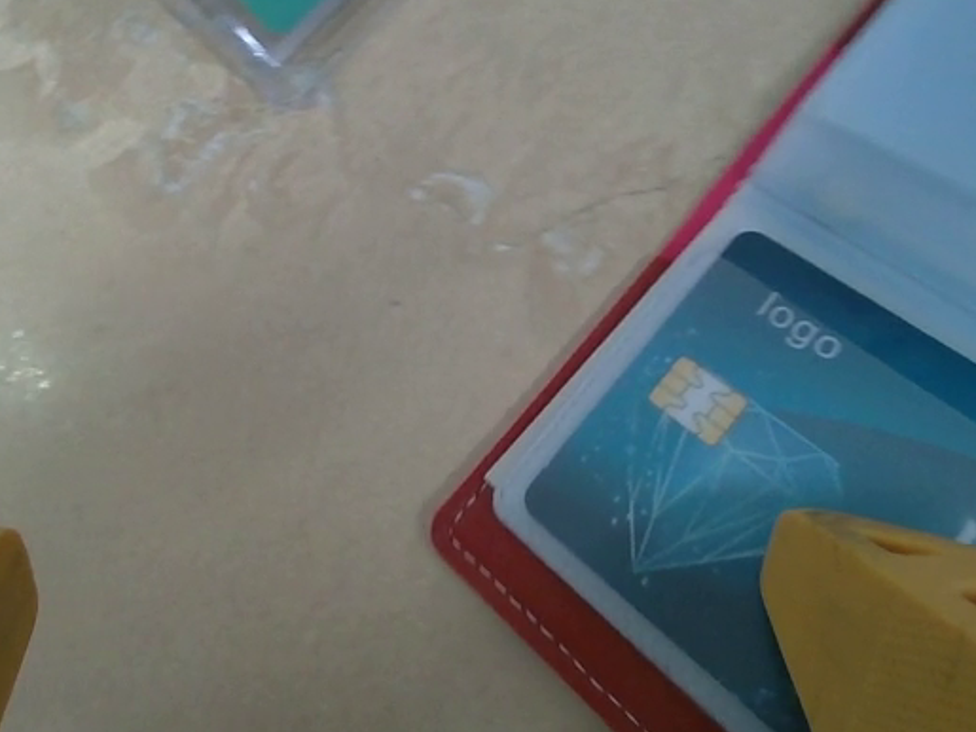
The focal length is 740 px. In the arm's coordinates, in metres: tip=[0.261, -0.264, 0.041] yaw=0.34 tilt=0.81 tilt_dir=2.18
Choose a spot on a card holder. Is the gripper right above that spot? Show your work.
Card holder: at (544, 592)
Going straight down, the gripper lands at: (431, 546)
Offset right in the picture: about 0.018 m
Offset up in the picture: about -0.006 m
Picture right, in the arm's axes = (cos(yaw), sin(yaw)) = (cos(0.34), sin(0.34)) = (0.943, 0.333)
Picture up, in the arm's axes = (-sin(yaw), cos(yaw)) = (-0.333, 0.943)
Move = offset right * picture right + offset up * picture up = 0.018 * (0.943, 0.333) + (-0.006) * (-0.333, 0.943) = (0.019, 0.000) m
Target = tip + move = (0.261, -0.264) + (0.019, 0.000) = (0.280, -0.264) m
Length of the move = sqrt(0.019^2 + 0.000^2) = 0.019 m
Lined up (within 0.02 m)? 0.019 < 0.02, so yes
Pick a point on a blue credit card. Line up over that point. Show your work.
Blue credit card: at (734, 439)
Going straight down, the gripper lands at: (431, 546)
Offset right in the picture: about 0.045 m
Offset up in the picture: about 0.015 m
Picture right, in the arm's axes = (cos(yaw), sin(yaw)) = (cos(0.34), sin(0.34)) = (0.943, 0.333)
Picture up, in the arm's axes = (-sin(yaw), cos(yaw)) = (-0.333, 0.943)
Move = offset right * picture right + offset up * picture up = 0.045 * (0.943, 0.333) + 0.015 * (-0.333, 0.943) = (0.037, 0.029) m
Target = tip + move = (0.261, -0.264) + (0.037, 0.029) = (0.298, -0.235) m
Length of the move = sqrt(0.037^2 + 0.029^2) = 0.047 m
Lined up before moving (within 0.02 m)? 0.047 >= 0.02, so no
